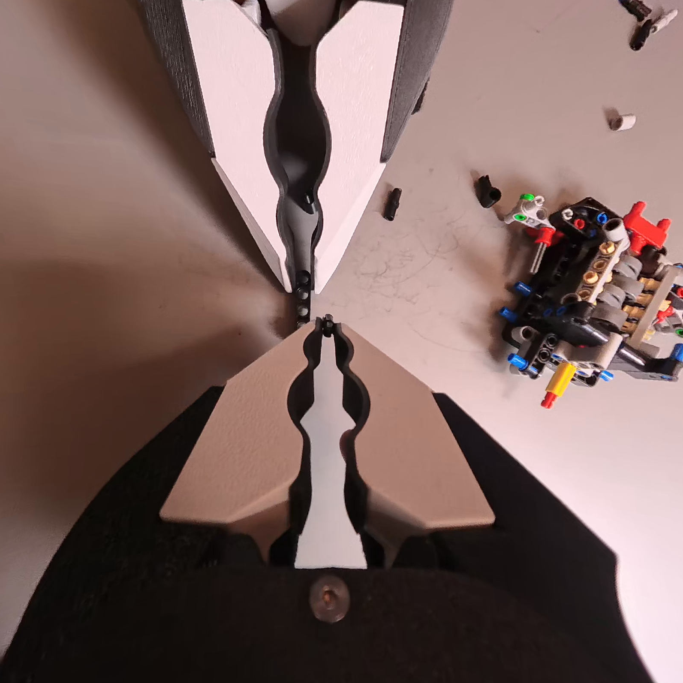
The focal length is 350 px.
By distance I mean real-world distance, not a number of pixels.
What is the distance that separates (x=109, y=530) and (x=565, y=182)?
25.3cm

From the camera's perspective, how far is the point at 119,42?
17.3 centimetres

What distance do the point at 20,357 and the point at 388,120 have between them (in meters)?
0.189

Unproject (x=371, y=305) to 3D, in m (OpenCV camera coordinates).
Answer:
(0.016, -0.018, 0.183)

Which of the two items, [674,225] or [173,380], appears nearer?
[173,380]

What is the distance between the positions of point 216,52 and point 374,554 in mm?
216

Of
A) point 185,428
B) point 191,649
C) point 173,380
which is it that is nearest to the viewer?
point 191,649

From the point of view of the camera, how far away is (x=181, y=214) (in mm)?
172

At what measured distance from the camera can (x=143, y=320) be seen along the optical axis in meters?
0.166

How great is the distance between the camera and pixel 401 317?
18.5 centimetres

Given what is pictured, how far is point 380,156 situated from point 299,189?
2.62 inches

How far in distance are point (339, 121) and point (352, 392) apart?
91 mm

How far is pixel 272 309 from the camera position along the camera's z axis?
175 mm

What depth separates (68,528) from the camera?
154 mm

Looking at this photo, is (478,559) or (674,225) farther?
(674,225)

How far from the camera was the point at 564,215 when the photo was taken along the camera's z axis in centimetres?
17.2

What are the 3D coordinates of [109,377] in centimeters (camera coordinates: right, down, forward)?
(-11.2, 1.8, 16.2)

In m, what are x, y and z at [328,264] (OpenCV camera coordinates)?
(-0.006, -0.034, 0.156)

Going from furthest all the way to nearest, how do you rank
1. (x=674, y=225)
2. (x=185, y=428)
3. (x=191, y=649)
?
(x=674, y=225)
(x=185, y=428)
(x=191, y=649)

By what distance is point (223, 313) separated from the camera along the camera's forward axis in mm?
172

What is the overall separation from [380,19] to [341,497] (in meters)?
0.187

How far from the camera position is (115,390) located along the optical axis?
0.532 feet

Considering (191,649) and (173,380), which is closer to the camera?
(191,649)
